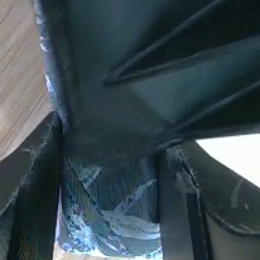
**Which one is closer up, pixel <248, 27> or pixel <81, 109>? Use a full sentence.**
Of pixel <248, 27> and pixel <81, 109>, the camera is closer to pixel <248, 27>.

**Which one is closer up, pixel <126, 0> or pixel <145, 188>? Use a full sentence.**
Of pixel <126, 0> and pixel <145, 188>, the camera is closer to pixel <126, 0>.

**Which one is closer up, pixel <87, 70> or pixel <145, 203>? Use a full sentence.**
Of pixel <87, 70> and pixel <145, 203>, the camera is closer to pixel <87, 70>.

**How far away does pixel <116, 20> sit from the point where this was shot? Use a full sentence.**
Pixel <116, 20> is at a depth of 8.3 cm.

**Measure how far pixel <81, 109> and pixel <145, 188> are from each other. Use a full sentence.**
Measured in 3D, the distance from pixel <81, 109> to pixel <145, 188> is 3.9 cm.

